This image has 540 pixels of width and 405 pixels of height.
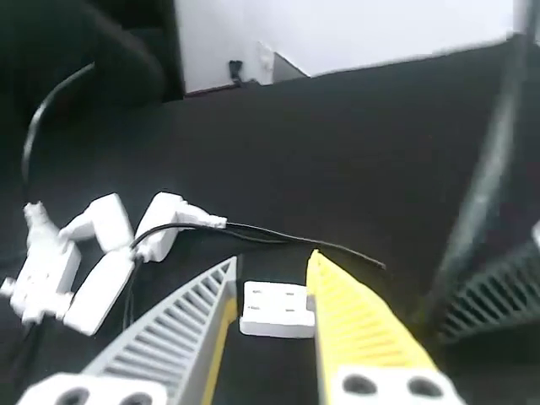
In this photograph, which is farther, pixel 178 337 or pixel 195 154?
pixel 195 154

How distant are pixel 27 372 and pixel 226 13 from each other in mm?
1408

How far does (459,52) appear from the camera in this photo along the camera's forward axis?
0.591m

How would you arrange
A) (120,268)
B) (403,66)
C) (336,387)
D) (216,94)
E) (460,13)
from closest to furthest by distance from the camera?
(336,387), (120,268), (216,94), (403,66), (460,13)

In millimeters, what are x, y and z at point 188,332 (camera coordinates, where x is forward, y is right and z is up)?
(90, -17, -32)

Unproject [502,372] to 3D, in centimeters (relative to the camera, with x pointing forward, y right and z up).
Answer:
(23.6, 14.9, -10.8)

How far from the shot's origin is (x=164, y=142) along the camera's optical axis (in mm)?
400

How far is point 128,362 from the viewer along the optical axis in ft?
0.267

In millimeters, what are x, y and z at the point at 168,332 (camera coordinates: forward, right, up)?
(90, -22, -32)

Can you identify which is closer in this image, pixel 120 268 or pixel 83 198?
pixel 120 268

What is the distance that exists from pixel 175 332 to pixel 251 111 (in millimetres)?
382

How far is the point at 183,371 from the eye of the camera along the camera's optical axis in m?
0.080

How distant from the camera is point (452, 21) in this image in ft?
2.723

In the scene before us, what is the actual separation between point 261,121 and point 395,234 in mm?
200

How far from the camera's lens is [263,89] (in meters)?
0.490

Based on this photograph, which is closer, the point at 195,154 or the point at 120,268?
the point at 120,268

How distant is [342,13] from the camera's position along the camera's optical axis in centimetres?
106.3

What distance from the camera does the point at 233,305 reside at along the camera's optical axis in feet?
0.376

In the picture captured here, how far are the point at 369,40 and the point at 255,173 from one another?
823mm

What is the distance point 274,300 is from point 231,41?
1.397 metres

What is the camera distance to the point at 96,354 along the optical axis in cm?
23.8

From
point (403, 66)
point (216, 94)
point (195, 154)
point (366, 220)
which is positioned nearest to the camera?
point (366, 220)

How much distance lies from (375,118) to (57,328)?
373 millimetres
